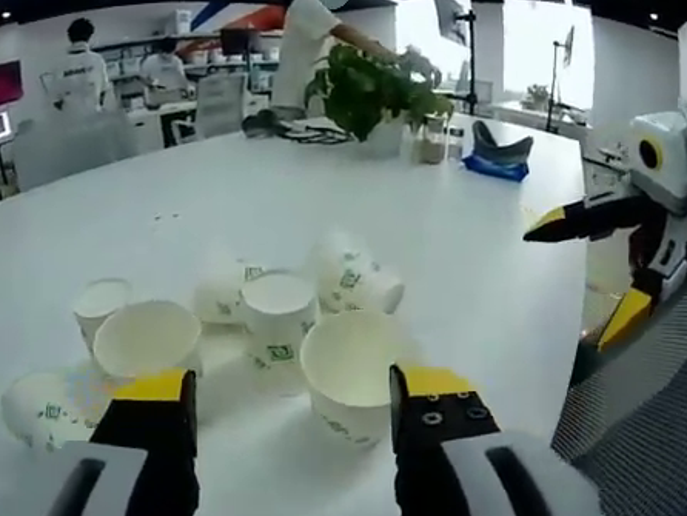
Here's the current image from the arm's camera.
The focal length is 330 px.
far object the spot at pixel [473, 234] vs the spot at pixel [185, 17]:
the spot at pixel [185, 17]
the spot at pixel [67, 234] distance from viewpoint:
16.8 in
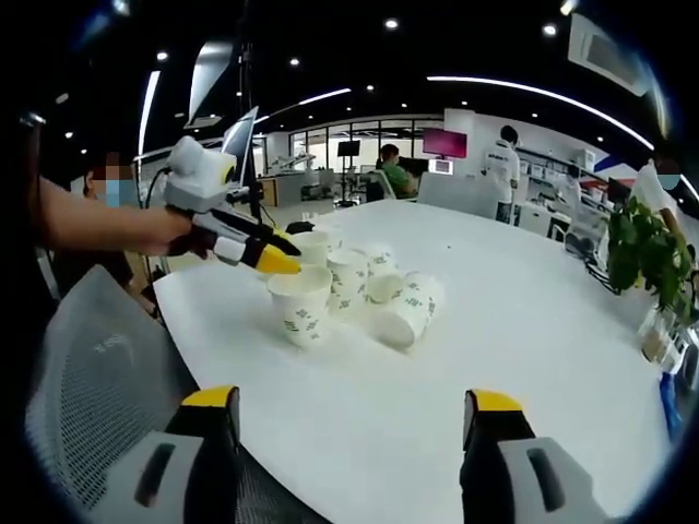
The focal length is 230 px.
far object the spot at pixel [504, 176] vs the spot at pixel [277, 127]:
the spot at pixel [277, 127]
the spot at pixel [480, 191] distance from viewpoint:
37.3 in
